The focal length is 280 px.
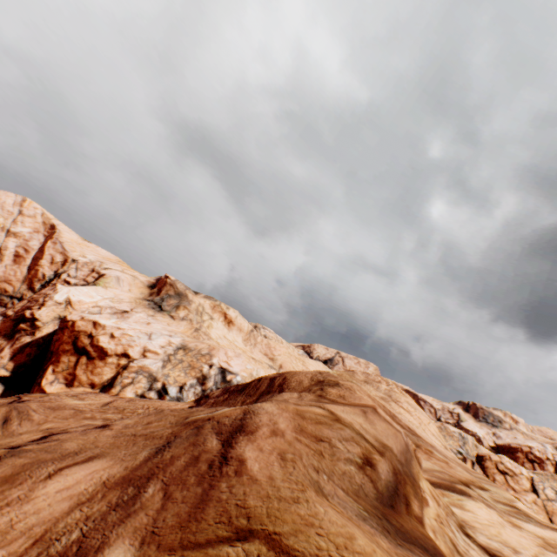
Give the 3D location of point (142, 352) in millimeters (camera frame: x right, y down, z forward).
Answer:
(-11439, 6177, 23391)

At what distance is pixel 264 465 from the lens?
14.5 feet

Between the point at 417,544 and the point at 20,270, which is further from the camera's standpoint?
the point at 20,270

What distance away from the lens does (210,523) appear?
3480 millimetres

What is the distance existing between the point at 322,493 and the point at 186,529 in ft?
6.35

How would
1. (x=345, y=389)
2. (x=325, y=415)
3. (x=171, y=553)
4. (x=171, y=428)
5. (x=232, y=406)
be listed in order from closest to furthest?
(x=171, y=553)
(x=171, y=428)
(x=325, y=415)
(x=345, y=389)
(x=232, y=406)

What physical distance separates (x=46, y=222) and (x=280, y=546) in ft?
156

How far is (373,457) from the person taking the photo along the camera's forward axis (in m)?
5.54

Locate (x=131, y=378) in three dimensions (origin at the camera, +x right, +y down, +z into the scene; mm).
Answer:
(-11395, 7743, 21641)

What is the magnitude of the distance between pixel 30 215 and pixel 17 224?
77.2 inches

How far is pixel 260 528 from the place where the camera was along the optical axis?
3236 mm

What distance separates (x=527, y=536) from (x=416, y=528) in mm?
3375

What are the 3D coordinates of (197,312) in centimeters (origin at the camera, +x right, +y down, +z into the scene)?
(-1050, 444, 3594)

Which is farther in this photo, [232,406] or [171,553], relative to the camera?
[232,406]

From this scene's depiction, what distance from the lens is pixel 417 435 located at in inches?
364

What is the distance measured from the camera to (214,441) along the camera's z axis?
17.2 feet

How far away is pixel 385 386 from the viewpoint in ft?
49.4

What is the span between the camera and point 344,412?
7113mm

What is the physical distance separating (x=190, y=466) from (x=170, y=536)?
48.1 inches

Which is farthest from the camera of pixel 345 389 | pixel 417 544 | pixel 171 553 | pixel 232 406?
pixel 232 406

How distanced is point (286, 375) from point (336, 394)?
280cm

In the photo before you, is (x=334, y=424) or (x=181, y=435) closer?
(x=181, y=435)

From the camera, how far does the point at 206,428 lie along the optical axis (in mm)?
5723
